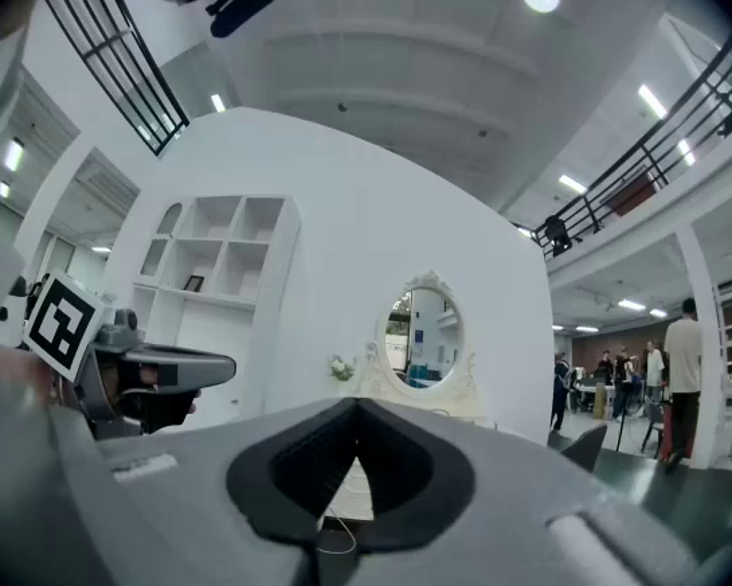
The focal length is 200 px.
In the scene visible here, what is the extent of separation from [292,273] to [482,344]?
4.077 feet

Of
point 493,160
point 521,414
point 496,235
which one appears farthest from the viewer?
point 493,160

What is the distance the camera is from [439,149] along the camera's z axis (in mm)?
4117

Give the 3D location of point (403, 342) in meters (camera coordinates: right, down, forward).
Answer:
(0.215, 0.279, 1.125)

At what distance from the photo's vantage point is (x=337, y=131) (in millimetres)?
1633

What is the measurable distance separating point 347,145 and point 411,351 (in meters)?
1.74

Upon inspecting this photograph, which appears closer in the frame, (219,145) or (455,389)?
(455,389)

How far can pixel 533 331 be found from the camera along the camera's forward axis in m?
1.19

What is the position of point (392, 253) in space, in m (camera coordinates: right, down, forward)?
(0.171, -0.252, 1.270)

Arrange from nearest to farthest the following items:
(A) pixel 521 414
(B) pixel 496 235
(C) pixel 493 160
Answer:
(A) pixel 521 414 → (B) pixel 496 235 → (C) pixel 493 160

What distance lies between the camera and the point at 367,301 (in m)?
1.16

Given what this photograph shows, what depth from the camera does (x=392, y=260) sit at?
4.114ft

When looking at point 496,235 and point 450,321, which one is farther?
point 496,235

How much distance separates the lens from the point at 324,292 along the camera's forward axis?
1168mm

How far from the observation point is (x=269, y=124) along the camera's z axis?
1584 mm

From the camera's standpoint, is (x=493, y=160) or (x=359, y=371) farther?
(x=493, y=160)

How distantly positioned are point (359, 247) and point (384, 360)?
0.70m

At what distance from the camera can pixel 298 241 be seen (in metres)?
1.25

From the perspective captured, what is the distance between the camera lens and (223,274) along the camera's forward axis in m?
0.96

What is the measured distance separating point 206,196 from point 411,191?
1450 mm

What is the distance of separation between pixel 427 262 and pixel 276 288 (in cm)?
93.1

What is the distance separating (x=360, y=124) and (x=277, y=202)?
14.005ft

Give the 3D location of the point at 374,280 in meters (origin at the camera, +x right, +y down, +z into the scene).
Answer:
(0.048, -0.076, 1.206)
